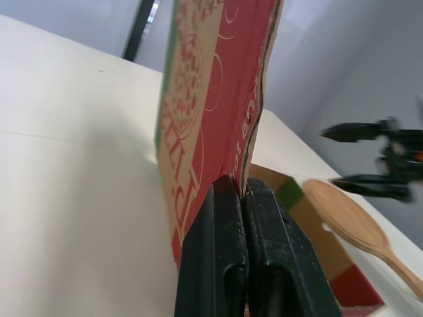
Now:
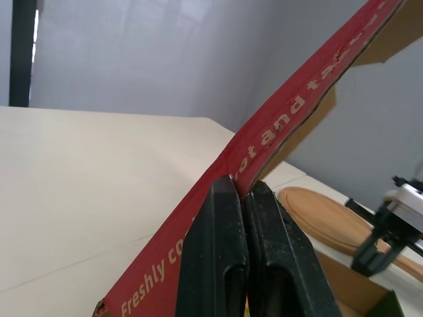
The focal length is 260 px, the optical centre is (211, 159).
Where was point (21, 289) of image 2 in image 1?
[107, 148]
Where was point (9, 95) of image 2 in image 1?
[126, 52]
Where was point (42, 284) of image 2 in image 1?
[118, 151]
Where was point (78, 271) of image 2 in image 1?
[139, 155]
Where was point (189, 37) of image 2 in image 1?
[279, 34]
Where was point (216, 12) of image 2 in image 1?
[311, 16]
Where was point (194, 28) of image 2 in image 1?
[286, 27]
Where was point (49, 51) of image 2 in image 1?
[162, 24]
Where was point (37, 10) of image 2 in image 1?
out of view
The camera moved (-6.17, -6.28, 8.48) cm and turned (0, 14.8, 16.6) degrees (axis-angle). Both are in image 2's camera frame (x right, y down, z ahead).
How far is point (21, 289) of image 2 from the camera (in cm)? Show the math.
Match in image 1: (107, 148)
Lens distortion: small
Corrected for the turn = (107, 148) rotated by (0, -14.8, -16.6) degrees = (20, 192)
Parallax in y = 192 - 289 = -97 px
Pixels from centre = 192 - 159 = 33 px
Depth = (focal length * move down - pixels from centre * move ahead) / parallax = (260 * (-6.28) - 33 * 8.48) / (-97) = (-1632.8 - 279.84) / (-97) = -1912.64 / (-97) = 19.7 cm
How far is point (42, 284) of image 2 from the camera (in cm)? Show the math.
Match in image 1: (118, 151)
Lens distortion: small
Corrected for the turn = (118, 151) rotated by (0, -14.8, -16.6) degrees = (35, 191)
Parallax in y = 191 - 284 = -93 px
Pixels from centre = 191 - 159 = 32 px
Depth = (focal length * move down - pixels from centre * move ahead) / parallax = (260 * (-6.28) - 32 * 8.48) / (-93) = (-1632.8 - 271.36) / (-93) = -1904.16 / (-93) = 20.5 cm
